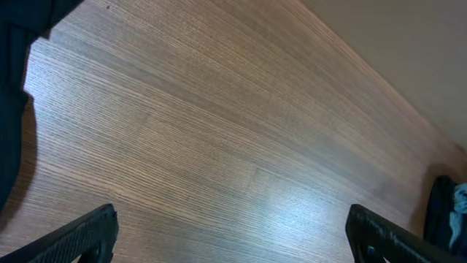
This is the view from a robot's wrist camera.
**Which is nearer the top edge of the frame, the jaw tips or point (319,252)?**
the jaw tips

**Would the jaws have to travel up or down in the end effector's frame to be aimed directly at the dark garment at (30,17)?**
up

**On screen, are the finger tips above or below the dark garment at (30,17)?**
below

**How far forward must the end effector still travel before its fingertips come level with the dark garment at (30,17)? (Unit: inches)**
7.0

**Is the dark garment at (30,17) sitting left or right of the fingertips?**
left

